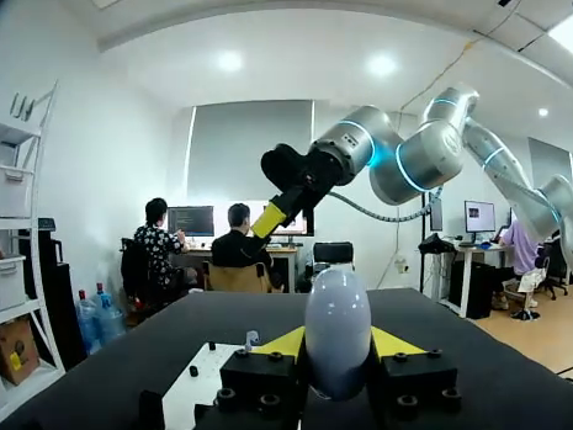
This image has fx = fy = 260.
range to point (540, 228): 0.39m
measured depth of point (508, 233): 1.87m
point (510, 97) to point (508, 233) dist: 1.63m
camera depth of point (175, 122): 3.20m
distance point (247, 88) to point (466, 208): 2.76m
